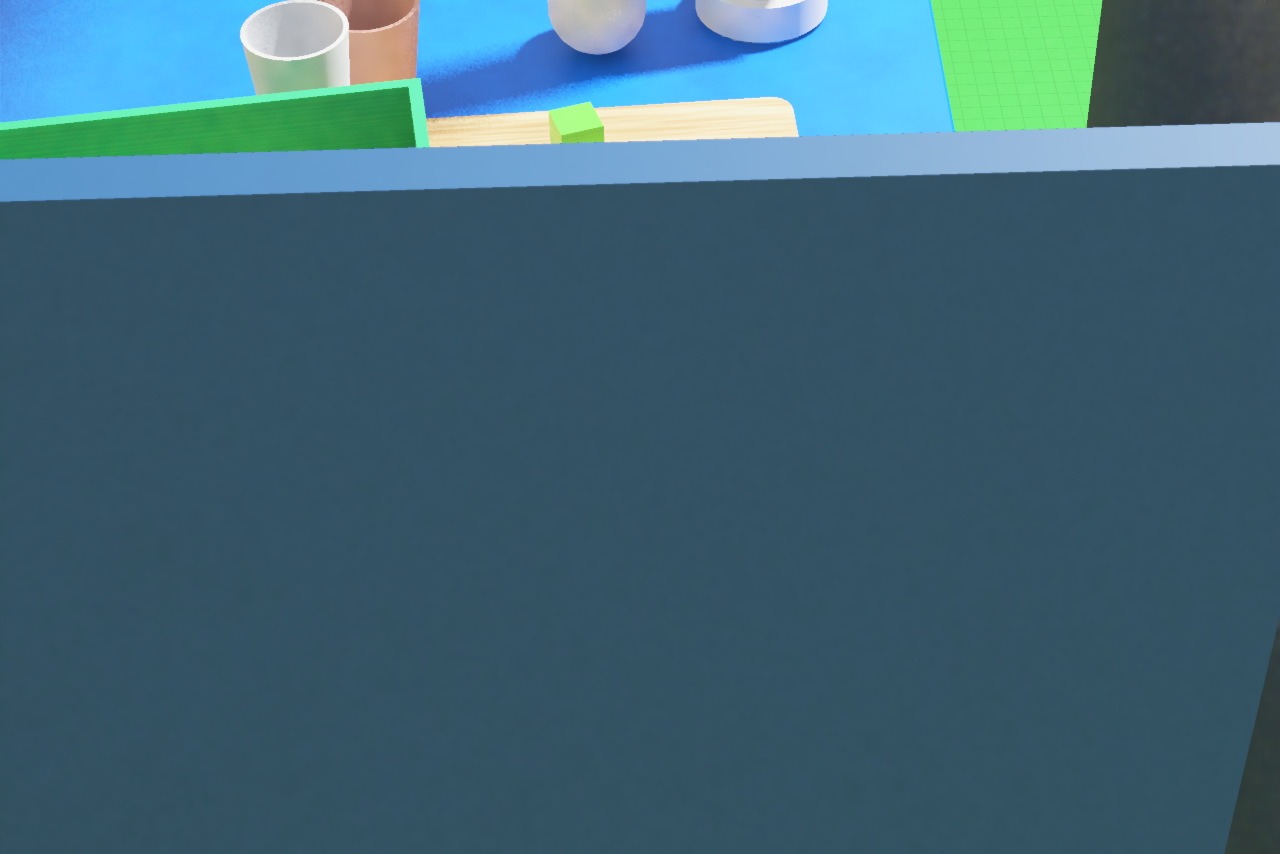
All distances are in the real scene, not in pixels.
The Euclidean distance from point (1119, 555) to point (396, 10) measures 2.9 ft.
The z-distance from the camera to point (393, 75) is 5.0 ft.
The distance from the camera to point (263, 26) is 4.8 ft.
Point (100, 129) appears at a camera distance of 4.5 ft.
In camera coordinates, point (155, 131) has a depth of 4.5 ft.
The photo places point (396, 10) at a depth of 5.1 ft.
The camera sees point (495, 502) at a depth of 2.5 ft.
